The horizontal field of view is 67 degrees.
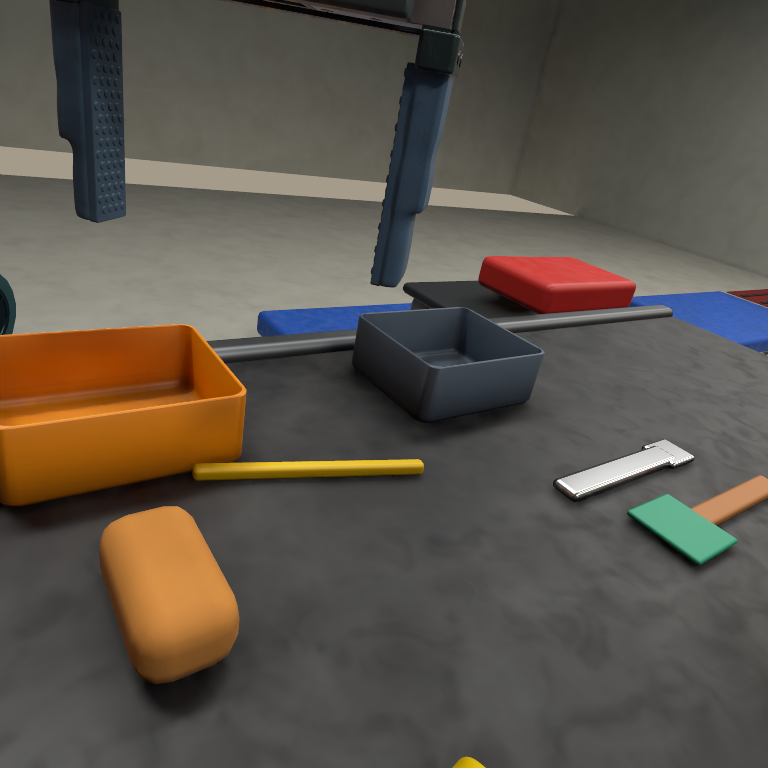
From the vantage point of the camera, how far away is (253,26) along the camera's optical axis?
22.608ft

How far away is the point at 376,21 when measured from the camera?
0.664 feet

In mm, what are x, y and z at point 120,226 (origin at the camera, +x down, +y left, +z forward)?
(-1148, 1920, 4194)

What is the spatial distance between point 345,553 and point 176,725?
0.115 meters

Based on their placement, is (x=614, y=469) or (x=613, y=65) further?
(x=613, y=65)

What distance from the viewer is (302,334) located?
536 mm

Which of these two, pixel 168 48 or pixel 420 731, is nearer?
pixel 420 731

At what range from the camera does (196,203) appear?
5.307 metres

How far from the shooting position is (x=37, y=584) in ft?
0.839

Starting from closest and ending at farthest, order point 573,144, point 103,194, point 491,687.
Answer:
point 103,194, point 491,687, point 573,144

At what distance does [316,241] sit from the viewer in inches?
190.35

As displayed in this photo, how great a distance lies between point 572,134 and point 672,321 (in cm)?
972.8

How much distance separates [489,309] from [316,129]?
7.380 metres

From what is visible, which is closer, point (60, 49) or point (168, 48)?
point (60, 49)

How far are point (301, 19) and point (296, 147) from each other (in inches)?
58.72

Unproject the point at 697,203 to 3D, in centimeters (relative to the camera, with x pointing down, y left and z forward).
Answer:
(-247.8, -430.5, 790.3)

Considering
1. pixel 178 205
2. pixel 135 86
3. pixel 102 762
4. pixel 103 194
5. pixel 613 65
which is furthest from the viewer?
pixel 613 65

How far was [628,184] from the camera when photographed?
8674 millimetres

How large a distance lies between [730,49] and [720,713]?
9.384m

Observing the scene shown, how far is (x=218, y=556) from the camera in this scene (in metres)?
0.289

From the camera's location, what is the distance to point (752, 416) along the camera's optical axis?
579 millimetres

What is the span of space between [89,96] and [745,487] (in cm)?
47.6

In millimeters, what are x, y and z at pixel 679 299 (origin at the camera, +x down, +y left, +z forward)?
(-648, -2265, 4412)
